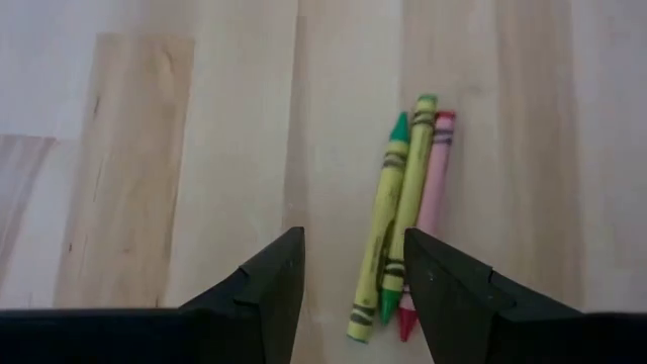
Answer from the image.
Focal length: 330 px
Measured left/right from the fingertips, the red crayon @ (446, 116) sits 4 centimetres to the right.
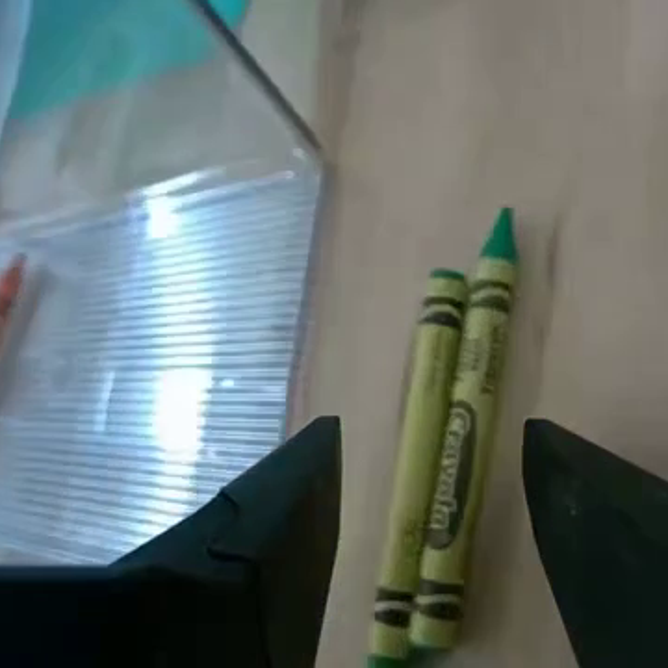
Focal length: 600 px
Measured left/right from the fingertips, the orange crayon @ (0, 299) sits 16 centimetres to the left.
